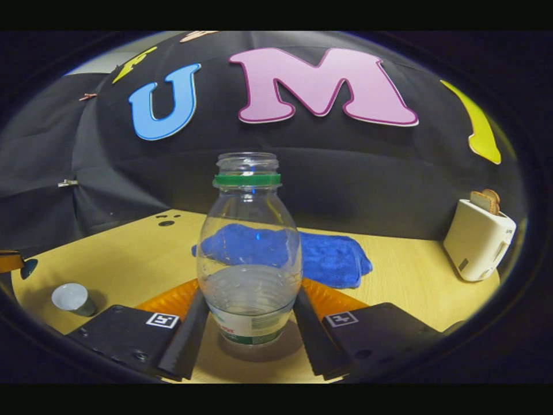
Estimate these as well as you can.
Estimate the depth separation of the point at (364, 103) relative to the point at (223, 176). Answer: 25.2 centimeters.
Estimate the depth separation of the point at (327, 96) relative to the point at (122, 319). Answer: 31.6 centimeters.
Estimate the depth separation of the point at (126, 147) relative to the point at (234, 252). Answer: 41.2 centimeters.
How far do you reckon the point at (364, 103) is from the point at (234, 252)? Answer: 46.0 centimeters.
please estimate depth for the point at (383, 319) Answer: 6.8 centimeters.
